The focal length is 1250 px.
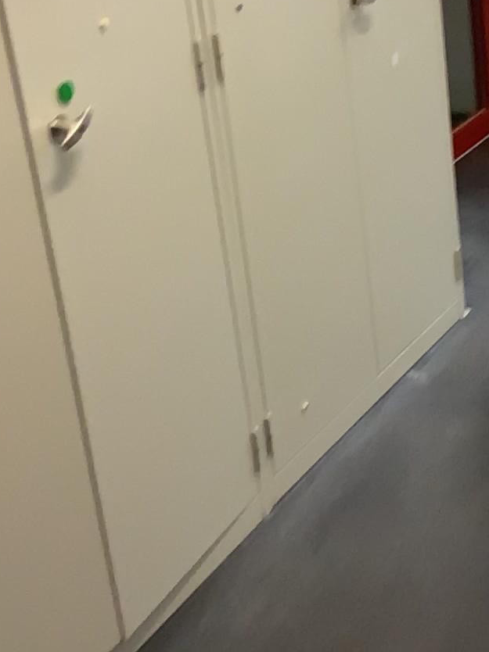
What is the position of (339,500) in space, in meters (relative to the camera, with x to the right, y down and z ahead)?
(0.20, 0.36, 2.62)

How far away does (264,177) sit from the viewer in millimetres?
2482

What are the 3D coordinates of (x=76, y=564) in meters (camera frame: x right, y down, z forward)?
(-0.27, 0.38, 2.11)

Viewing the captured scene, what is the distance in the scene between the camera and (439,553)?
241 centimetres

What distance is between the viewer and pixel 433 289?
3223 millimetres

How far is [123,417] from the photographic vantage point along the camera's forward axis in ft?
7.10

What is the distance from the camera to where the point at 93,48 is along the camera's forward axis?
6.47 ft

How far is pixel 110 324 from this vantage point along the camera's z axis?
2105 mm

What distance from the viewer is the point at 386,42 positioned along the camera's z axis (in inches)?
112

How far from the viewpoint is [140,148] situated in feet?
6.94

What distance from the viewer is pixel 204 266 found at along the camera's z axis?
234 centimetres
